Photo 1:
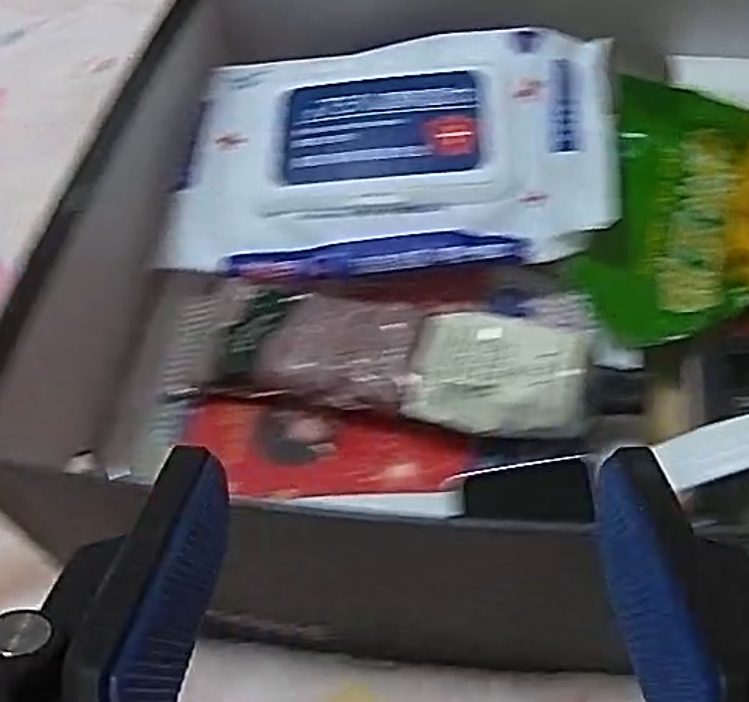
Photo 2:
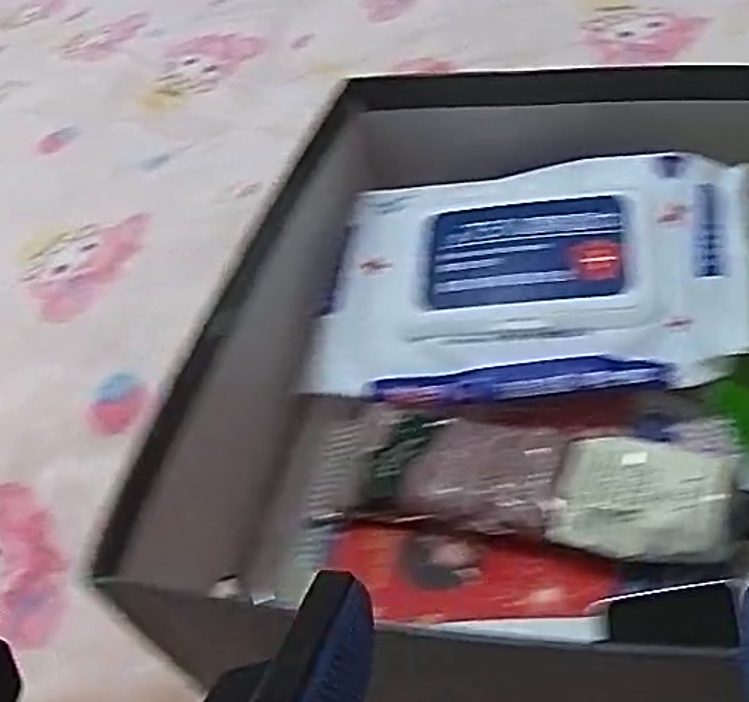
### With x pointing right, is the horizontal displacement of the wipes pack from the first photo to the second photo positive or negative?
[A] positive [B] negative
[A]

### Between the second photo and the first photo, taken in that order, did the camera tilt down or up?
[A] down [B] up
[A]

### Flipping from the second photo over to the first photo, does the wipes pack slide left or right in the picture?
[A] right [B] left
[B]

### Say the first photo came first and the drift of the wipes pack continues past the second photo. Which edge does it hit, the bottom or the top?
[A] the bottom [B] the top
[A]

